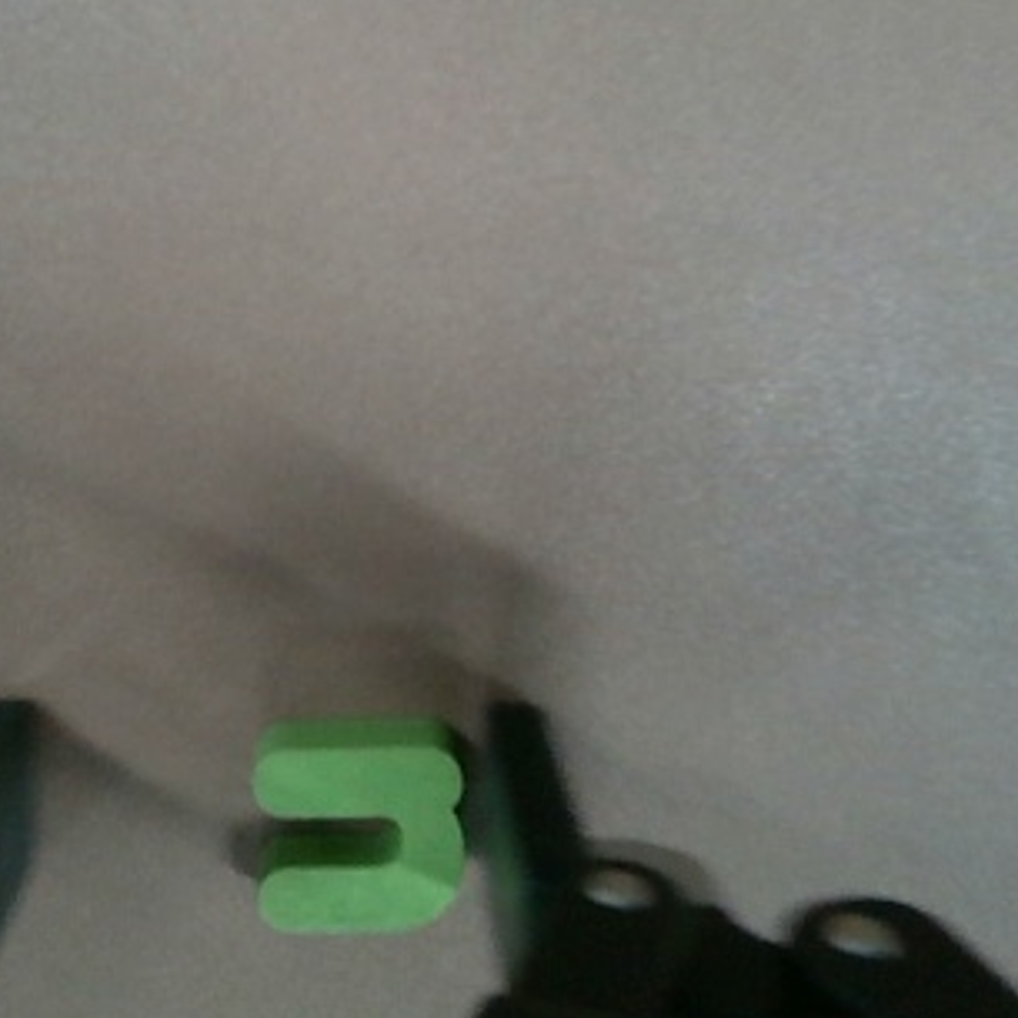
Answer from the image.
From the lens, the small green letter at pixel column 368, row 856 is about 0.151m away.
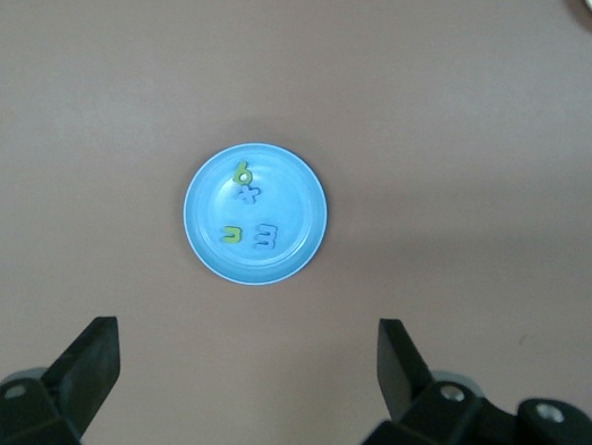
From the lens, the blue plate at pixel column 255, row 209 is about 0.633m away.
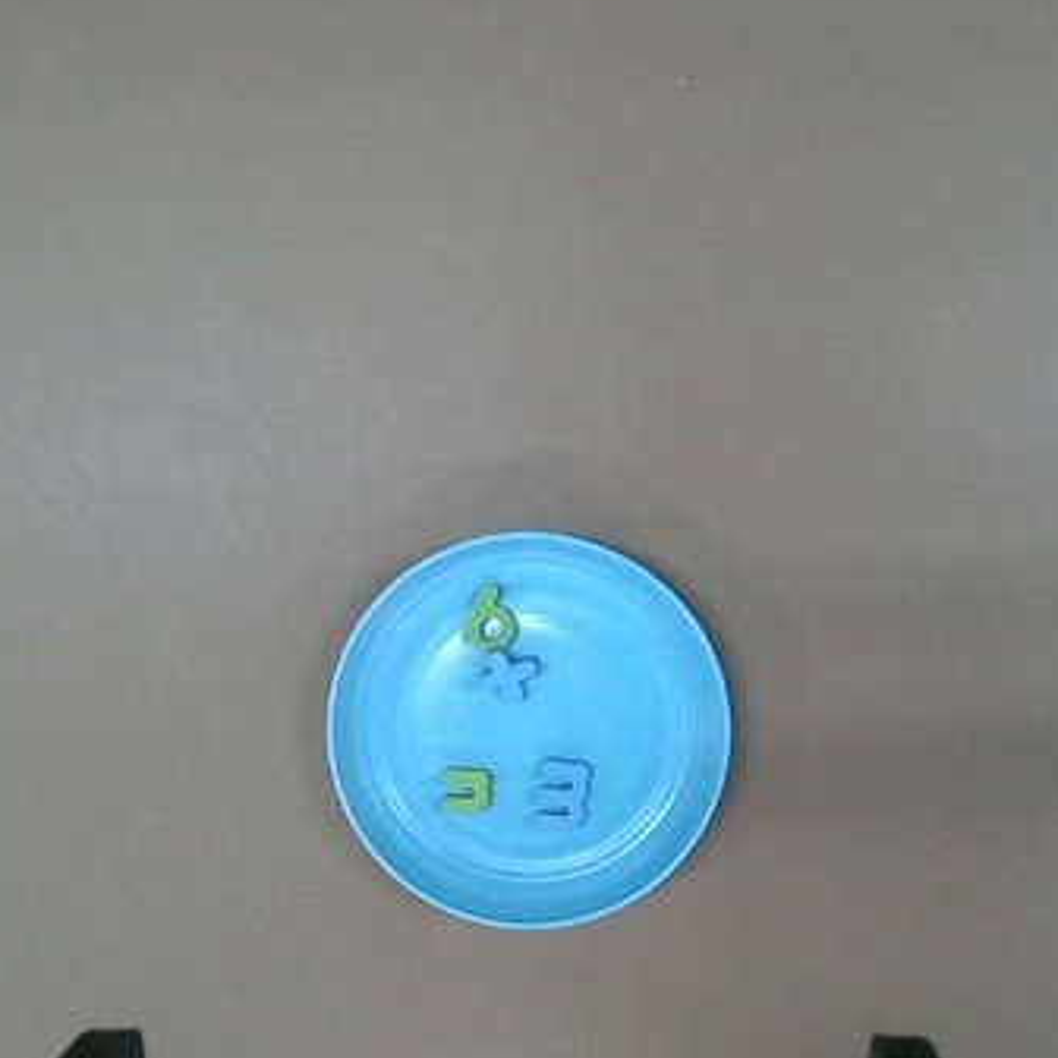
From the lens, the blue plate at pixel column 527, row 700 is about 0.622m away.
